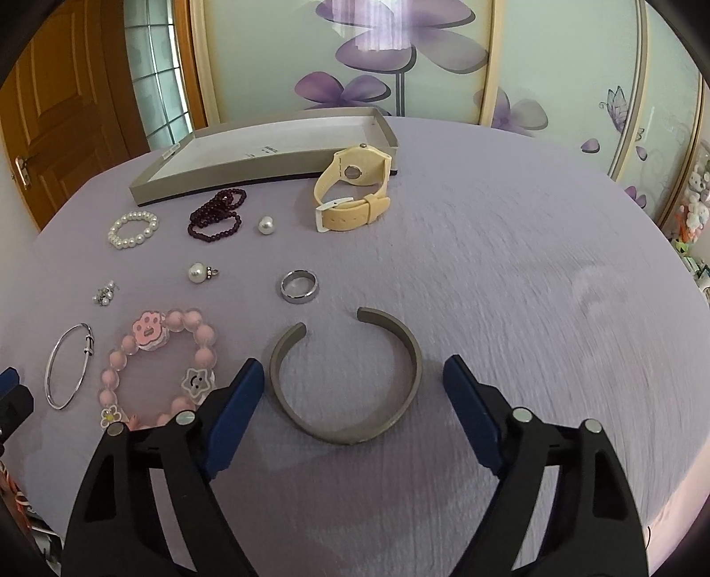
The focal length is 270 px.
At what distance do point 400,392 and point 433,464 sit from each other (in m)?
0.037

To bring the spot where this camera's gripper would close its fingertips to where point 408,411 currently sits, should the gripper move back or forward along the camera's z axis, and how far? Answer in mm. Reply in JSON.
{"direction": "back", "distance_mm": 21}

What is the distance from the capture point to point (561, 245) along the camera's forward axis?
182 millimetres

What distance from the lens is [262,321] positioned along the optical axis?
0.139 metres

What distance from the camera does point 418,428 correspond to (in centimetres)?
10.3

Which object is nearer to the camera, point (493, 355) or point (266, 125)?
point (493, 355)

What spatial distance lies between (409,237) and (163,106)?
256.9cm

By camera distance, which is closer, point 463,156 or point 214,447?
point 214,447

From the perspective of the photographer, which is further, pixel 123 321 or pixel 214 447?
pixel 123 321

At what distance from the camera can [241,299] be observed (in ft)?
0.488

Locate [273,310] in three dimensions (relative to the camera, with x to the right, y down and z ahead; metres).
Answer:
(-0.044, 0.012, 0.144)

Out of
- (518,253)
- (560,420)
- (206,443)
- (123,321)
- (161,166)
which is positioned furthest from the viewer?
(161,166)

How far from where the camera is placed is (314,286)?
0.489ft

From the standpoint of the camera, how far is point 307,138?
31.7 cm

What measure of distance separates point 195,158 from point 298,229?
0.256 m

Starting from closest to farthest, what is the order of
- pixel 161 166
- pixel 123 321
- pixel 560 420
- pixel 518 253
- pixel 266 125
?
pixel 560 420
pixel 123 321
pixel 518 253
pixel 161 166
pixel 266 125

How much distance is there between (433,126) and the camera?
370 mm

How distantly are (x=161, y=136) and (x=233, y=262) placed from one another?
239.1cm

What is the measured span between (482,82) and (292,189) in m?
0.764

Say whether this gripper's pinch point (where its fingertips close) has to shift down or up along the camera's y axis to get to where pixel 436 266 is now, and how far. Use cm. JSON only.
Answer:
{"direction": "up", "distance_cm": 5.0}

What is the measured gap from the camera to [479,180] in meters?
0.247

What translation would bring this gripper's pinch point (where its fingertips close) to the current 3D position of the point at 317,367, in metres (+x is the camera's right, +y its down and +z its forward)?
(-0.018, 0.000, -0.006)

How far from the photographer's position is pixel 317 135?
1.058ft

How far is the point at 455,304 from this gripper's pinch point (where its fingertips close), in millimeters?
63

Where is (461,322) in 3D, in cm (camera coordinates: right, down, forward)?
(5.7, 1.8, 13.8)

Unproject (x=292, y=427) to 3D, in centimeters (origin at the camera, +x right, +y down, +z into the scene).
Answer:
(-2.7, 5.9, 10.4)

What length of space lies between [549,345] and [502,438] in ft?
0.302
